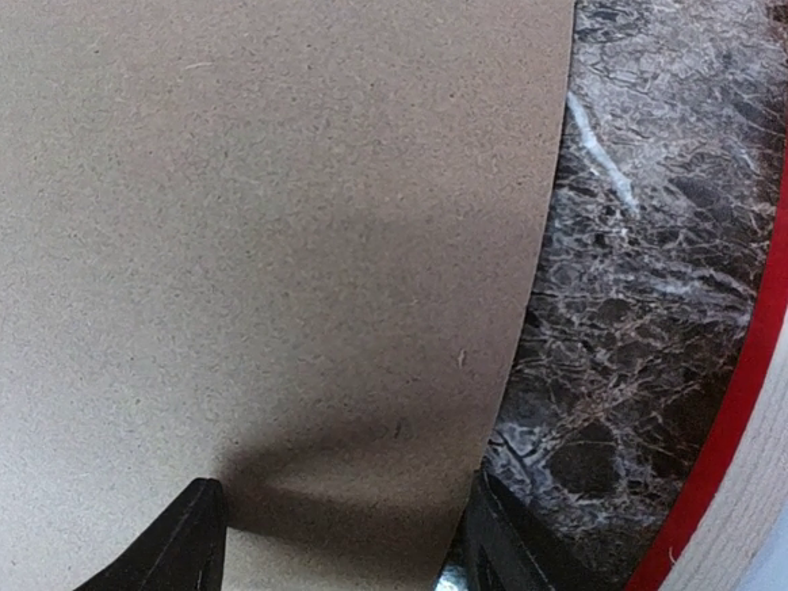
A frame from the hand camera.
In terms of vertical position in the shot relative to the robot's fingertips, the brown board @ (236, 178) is further up.
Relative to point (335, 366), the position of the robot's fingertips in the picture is lower.
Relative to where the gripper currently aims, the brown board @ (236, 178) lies 1.0in left and 2.4in up.
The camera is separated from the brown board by 4.1in.
